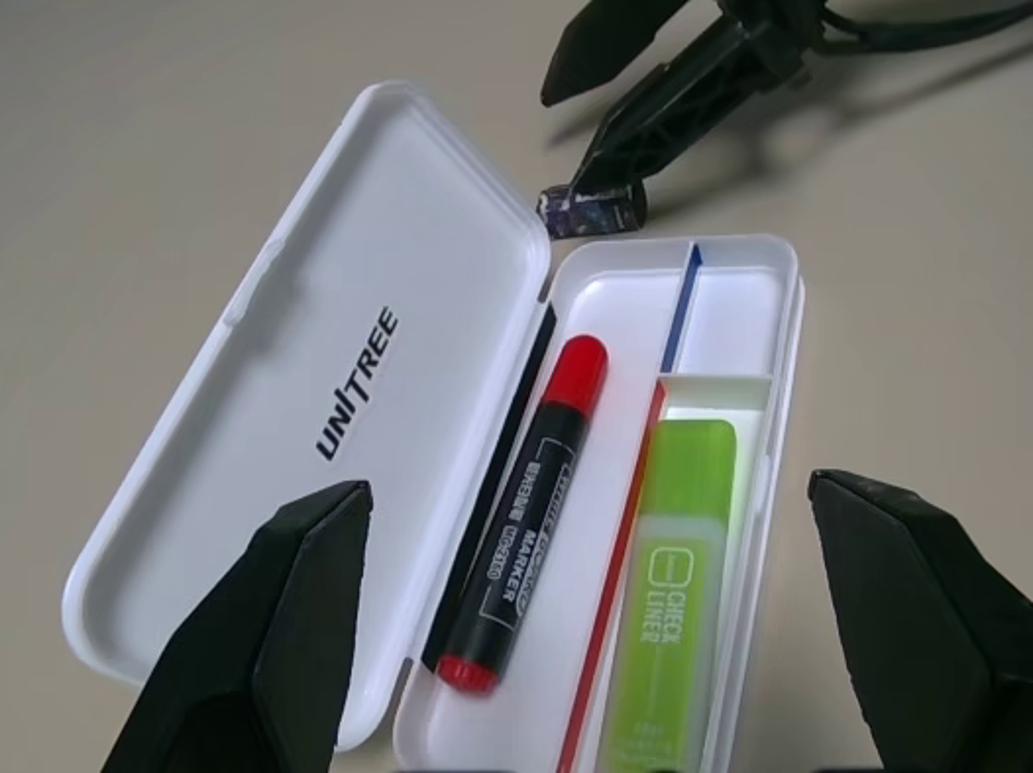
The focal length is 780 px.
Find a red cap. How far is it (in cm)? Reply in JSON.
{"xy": [576, 373], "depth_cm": 25.8}
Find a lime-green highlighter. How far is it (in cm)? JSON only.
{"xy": [672, 591], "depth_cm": 20.7}
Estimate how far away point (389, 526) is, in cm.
22.8
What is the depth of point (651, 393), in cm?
24.9
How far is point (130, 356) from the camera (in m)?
0.358
